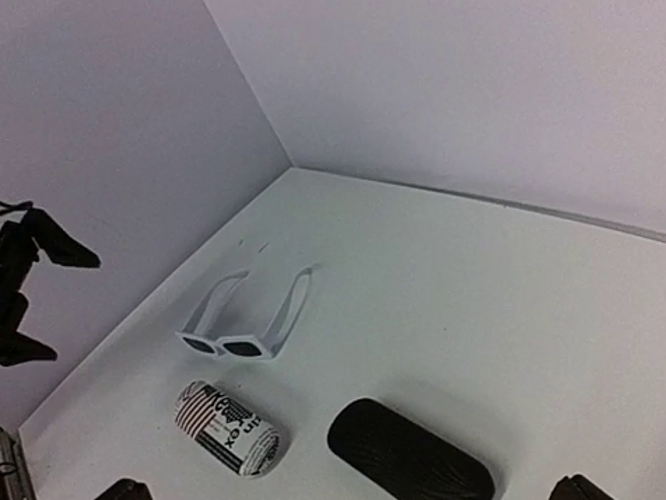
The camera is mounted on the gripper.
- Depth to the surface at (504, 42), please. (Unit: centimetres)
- It's 44.7 cm away.
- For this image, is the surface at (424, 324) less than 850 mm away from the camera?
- yep
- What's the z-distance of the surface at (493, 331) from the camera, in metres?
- Depth: 0.449 m.
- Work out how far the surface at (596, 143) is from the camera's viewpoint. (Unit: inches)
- It's about 17.6 in away.
